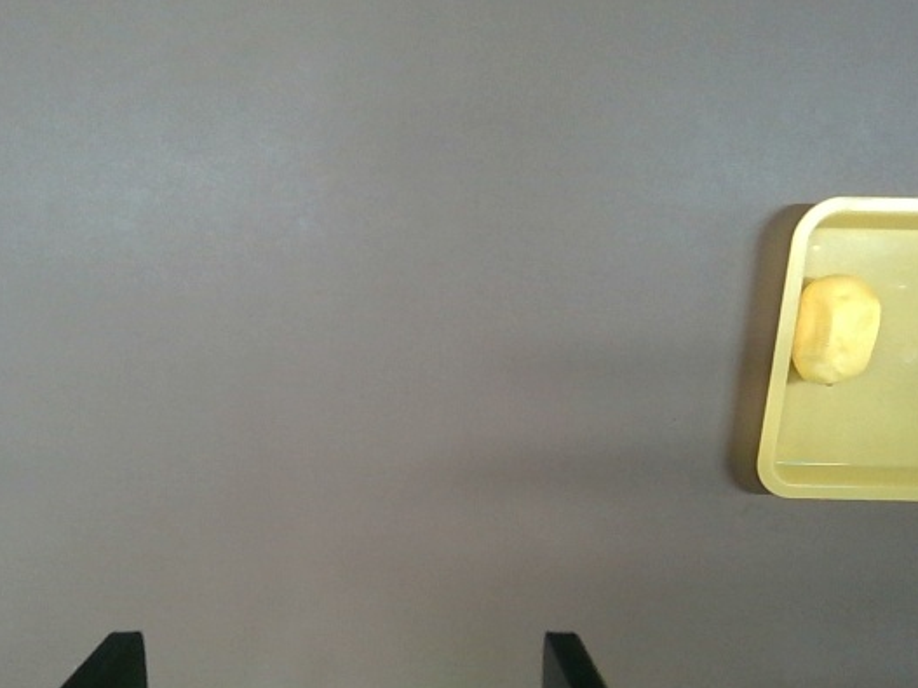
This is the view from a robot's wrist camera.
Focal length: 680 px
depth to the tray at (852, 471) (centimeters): 60.3
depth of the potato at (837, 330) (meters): 0.539
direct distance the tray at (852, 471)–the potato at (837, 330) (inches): 5.8
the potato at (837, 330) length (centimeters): 8.7
